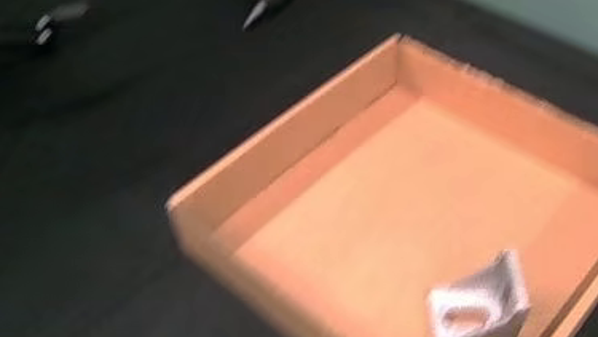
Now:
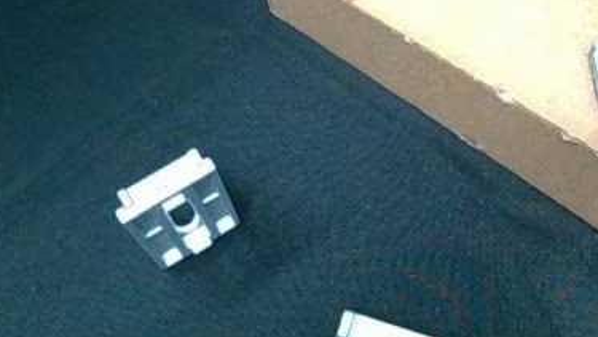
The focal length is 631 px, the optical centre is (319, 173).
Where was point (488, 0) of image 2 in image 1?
[354, 244]
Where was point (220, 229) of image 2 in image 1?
out of view
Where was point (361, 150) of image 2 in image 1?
out of view
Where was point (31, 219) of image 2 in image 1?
out of view
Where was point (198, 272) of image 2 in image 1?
out of view
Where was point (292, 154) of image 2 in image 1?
out of view
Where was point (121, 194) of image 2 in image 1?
out of view
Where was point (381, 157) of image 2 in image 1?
out of view
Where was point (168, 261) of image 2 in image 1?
out of view
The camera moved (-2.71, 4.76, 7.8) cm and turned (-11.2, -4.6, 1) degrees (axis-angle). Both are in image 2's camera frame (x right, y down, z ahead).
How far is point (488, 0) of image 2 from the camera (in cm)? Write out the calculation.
In image 1: (354, 244)
Lens distortion: small
Without the rotation = (354, 244) rotated by (11.2, 4.6, -1) degrees = (405, 119)
Shift in y = 119 - 0 = 119 px
Pixels from centre = 119 - 173 = -54 px
Depth = (focal length * move down - pixels from centre * move ahead) / shift = (631 * 4.76 - (-54) * 7.8) / 119 = (3003.56 - (-421.2)) / 119 = 3424.76 / 119 = 28.8 cm
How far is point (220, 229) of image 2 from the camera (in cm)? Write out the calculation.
In image 1: out of view, so can't triangulate
Estimated depth ≈ 23.5 cm
